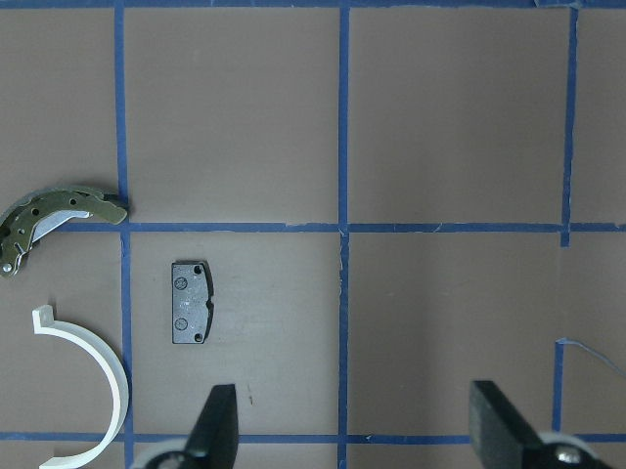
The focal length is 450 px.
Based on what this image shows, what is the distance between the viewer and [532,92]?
1.589 ft

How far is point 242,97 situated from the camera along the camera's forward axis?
485mm

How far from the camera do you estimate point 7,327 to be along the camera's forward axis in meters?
0.502

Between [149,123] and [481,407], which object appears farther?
[149,123]

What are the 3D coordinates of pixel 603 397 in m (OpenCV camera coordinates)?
(0.324, 0.181, 0.508)

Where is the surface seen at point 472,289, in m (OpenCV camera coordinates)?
(0.173, 0.059, 0.499)

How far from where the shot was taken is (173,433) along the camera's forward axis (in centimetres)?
51.1

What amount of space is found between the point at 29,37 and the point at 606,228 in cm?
65.5

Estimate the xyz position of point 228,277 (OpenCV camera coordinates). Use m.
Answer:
(-0.096, 0.046, 0.499)

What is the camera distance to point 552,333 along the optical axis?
19.79 inches

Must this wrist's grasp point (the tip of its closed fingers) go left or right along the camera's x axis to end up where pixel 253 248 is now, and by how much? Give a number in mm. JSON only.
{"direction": "left", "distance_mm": 80}

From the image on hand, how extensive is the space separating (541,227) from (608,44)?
20.6 centimetres

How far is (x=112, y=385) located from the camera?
1.589ft

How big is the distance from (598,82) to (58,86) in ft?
1.896

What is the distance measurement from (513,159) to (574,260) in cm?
13.1

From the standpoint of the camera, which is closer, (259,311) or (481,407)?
(481,407)

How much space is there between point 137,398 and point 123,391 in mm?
21

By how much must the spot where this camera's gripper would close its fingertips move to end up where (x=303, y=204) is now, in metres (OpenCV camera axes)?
(-0.025, -0.092, 0.333)

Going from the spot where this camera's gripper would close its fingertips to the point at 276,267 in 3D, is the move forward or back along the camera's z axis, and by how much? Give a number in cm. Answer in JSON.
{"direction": "forward", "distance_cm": 33.8}

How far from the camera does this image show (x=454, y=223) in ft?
1.622

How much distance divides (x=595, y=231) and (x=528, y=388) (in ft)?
0.620

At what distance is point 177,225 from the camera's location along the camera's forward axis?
49.4 centimetres

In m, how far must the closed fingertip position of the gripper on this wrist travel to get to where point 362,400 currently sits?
0.372

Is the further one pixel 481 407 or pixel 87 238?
pixel 87 238

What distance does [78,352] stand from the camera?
50.4 centimetres
